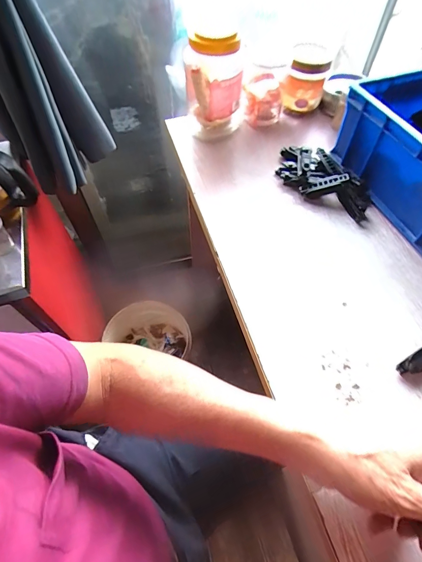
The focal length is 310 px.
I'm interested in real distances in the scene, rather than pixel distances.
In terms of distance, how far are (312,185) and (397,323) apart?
0.24m

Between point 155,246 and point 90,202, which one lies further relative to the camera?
point 155,246

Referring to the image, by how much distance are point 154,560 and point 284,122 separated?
707mm

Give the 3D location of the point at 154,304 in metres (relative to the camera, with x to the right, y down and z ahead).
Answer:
(-0.201, 0.085, 1.126)

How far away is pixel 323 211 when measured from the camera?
0.51 m

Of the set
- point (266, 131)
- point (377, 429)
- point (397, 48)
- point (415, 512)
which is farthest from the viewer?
point (397, 48)

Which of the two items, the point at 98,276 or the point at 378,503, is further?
the point at 98,276

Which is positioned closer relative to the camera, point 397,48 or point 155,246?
point 397,48

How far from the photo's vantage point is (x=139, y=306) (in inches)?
44.07

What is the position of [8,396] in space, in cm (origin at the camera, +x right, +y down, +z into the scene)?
(-14.9, 8.5, 23.1)

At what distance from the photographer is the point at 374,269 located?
0.45 meters

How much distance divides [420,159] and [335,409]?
0.34 metres

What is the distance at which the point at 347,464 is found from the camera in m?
0.25

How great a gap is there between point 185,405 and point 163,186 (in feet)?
3.88

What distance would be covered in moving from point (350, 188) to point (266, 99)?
24.7 cm

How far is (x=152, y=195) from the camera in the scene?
4.641 ft

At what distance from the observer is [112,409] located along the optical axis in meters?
0.31

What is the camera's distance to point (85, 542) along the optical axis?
262 mm

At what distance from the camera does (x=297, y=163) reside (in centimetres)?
53.0

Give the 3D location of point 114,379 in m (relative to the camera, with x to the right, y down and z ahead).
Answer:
(-0.096, 0.098, 0.313)

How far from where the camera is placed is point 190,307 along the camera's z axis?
1397mm

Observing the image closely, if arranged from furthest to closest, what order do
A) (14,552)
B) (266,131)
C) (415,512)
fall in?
(266,131), (415,512), (14,552)

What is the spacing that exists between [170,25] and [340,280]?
823 millimetres
